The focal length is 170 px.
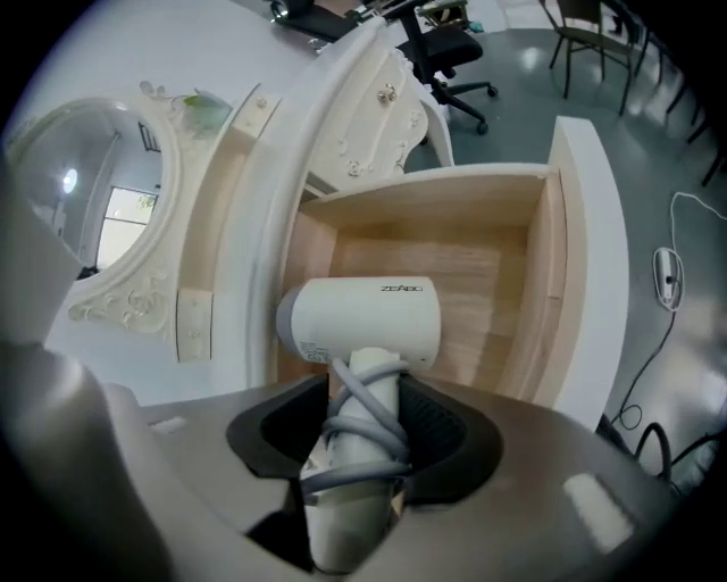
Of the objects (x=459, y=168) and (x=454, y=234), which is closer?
(x=459, y=168)

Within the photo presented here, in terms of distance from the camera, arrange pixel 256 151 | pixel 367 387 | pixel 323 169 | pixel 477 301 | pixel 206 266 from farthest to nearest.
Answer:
pixel 206 266, pixel 256 151, pixel 323 169, pixel 477 301, pixel 367 387

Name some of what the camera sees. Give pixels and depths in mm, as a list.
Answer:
- hair dryer [365,323]: 95 mm

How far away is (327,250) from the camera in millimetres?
268

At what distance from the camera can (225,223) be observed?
1.045ft

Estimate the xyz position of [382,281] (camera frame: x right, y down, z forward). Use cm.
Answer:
(1.1, -0.6, 10.3)

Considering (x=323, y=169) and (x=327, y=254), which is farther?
(x=327, y=254)

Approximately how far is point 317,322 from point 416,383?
64 mm

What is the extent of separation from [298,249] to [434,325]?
20.0 centimetres

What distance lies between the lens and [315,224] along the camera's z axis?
0.234 metres

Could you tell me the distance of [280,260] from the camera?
0.144 meters

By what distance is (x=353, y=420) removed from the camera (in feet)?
0.238

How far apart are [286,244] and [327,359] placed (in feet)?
0.365

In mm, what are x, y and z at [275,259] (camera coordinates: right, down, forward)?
(-77, -27, 138)

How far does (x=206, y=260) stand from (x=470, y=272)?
498 millimetres

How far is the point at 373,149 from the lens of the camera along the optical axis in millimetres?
215

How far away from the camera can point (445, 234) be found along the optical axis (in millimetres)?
169

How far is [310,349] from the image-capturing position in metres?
0.101
